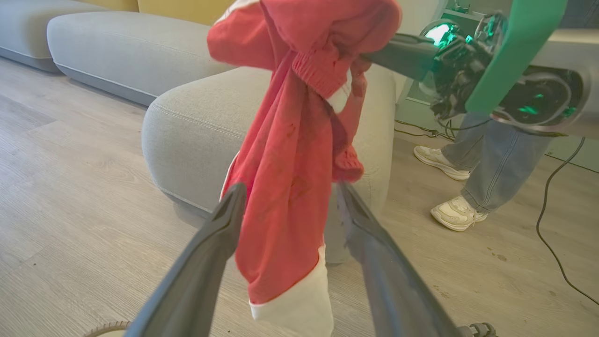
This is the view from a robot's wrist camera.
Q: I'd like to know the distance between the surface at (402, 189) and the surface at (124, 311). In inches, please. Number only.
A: 38.8
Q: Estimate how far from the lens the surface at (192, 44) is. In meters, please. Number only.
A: 0.924
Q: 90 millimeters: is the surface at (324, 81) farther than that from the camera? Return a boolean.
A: true
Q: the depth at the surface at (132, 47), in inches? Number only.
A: 36.9
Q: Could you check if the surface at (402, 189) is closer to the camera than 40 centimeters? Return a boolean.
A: false
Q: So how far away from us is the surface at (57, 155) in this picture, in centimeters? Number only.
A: 77.5
